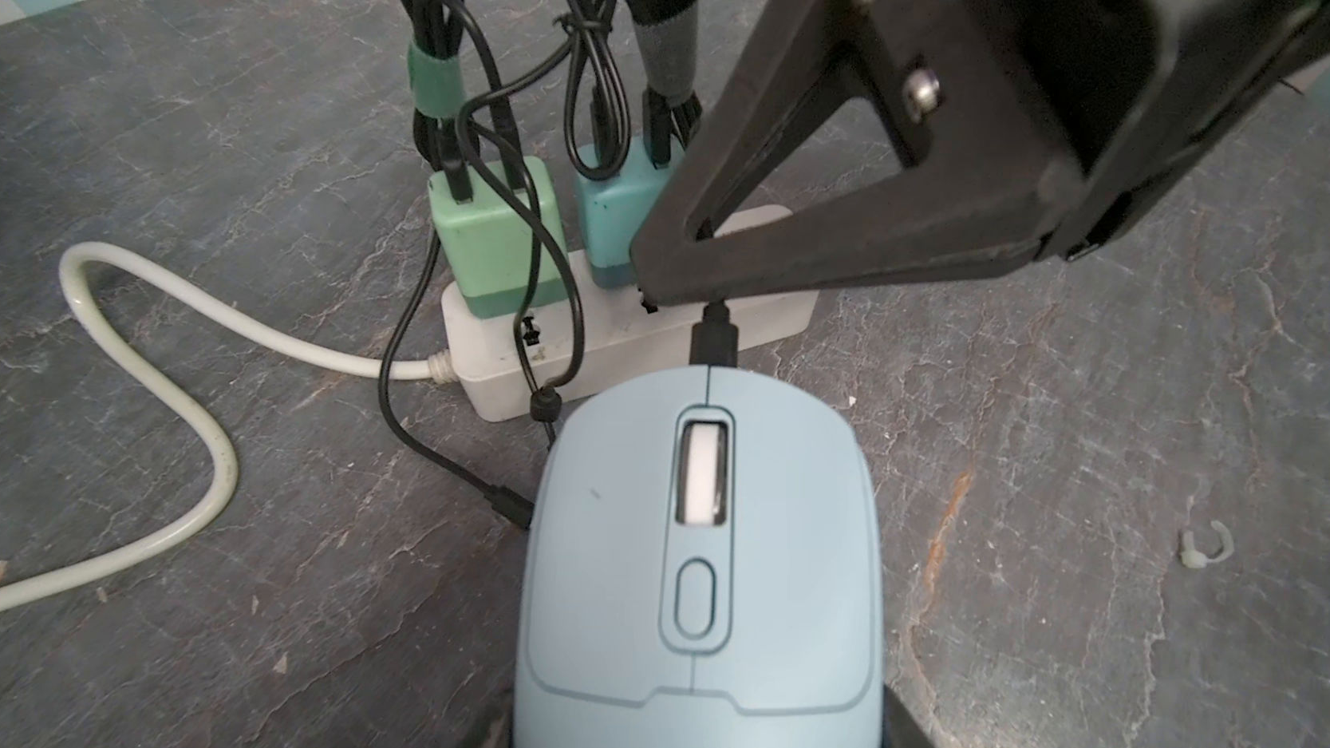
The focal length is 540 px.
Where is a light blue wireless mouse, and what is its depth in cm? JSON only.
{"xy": [696, 685], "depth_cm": 7.6}
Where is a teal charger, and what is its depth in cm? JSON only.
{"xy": [612, 203], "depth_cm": 18.2}
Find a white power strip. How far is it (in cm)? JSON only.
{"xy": [638, 342], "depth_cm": 21.4}
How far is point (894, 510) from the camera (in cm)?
21.9
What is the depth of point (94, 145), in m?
0.276
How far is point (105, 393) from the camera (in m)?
0.220
